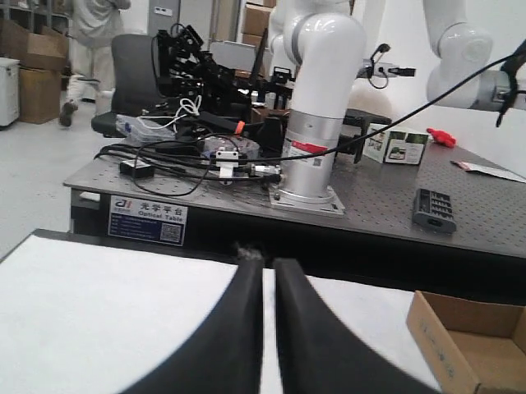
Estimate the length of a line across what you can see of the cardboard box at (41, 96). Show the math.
Real span ≈ 38.3 cm
Endpoints: (20, 96), (59, 96)
Span in pixels = 59 - 20 = 39 px
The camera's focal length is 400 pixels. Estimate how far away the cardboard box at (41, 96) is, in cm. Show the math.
Distance from the camera = focal length × real span / span in pixels = 400 × 38.3 / 39 = 392.8 cm
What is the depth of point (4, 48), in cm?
405.9
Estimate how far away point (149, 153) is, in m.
0.741
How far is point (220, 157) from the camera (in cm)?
70.8
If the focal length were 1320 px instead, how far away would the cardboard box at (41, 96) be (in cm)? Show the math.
Distance from the camera = focal length × real span / span in pixels = 1320 × 38.3 / 39 = 1296.3 cm
